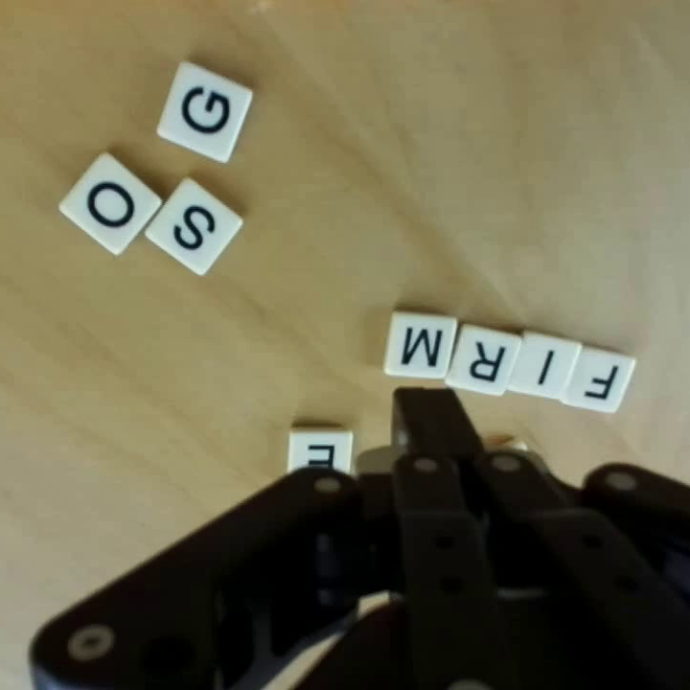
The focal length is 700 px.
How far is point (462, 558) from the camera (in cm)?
9.4
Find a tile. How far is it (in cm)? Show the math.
Position in the image: (206, 102)
Endpoints: (167, 97), (241, 127)
Size in pixels = sqrt((241 - 167)**2 + (127 - 97)**2) = 80 px
Physical size ~ 1.9 cm
Distance from the camera = focal length * physical size / size in pixels = 700 * 1.9 / 80 = 16.6 cm
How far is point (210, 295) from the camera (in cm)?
19.2
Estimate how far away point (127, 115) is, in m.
0.174
